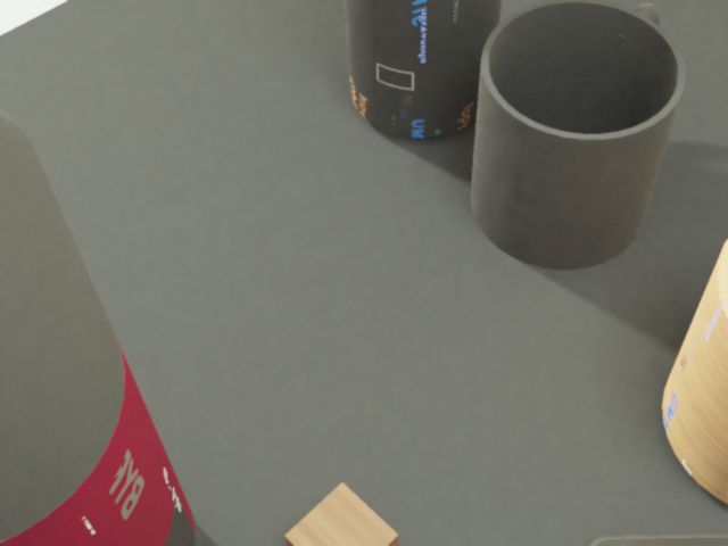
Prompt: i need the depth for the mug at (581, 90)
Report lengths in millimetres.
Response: 506

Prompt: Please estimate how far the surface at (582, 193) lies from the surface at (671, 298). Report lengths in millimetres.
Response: 75

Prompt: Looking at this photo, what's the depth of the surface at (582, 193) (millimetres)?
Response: 444

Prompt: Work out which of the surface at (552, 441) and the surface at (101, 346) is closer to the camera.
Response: surface at (101, 346)

